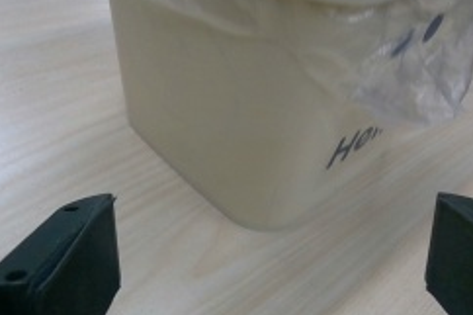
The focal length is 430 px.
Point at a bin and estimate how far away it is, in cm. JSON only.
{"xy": [249, 102], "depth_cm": 17.6}
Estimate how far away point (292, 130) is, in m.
0.178
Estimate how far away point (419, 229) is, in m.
0.250
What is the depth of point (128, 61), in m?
0.234
